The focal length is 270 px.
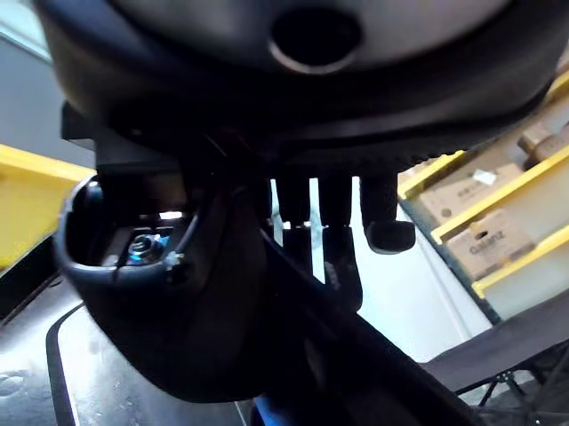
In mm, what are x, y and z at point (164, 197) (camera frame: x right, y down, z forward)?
(-29, -5, 62)

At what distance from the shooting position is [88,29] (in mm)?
42

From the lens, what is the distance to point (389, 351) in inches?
2.53

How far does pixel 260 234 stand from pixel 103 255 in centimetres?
3.7

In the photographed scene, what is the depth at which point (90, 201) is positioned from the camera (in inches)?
2.63

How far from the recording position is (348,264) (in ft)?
0.40

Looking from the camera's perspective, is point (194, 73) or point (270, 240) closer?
point (194, 73)

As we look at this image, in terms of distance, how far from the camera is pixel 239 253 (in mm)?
68

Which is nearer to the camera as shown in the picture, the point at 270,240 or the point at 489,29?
the point at 489,29

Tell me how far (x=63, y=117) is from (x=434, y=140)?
0.09m

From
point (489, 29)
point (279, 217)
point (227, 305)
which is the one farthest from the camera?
point (279, 217)

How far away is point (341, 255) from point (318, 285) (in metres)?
0.05

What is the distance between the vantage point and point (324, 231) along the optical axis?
5.09 inches

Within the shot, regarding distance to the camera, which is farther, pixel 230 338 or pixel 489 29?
pixel 230 338

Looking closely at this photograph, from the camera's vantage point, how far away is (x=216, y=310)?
6.4 cm

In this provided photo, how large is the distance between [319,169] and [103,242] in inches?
2.16

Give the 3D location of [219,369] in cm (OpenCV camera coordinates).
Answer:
(-1.8, 3.9, 7.0)

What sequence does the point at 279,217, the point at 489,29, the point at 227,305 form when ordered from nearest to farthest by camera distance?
the point at 489,29, the point at 227,305, the point at 279,217

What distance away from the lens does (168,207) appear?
2.46 inches

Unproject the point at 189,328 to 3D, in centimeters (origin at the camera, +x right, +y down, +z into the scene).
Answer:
(-2.3, 2.5, 6.2)

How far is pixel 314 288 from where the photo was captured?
75 millimetres
